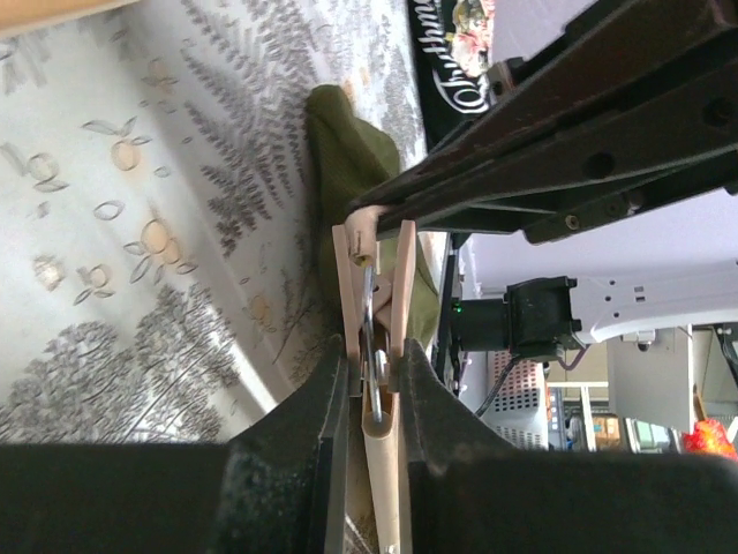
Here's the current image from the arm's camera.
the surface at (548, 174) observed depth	154 mm
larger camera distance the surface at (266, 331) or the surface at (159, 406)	the surface at (266, 331)
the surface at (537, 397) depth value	881 mm
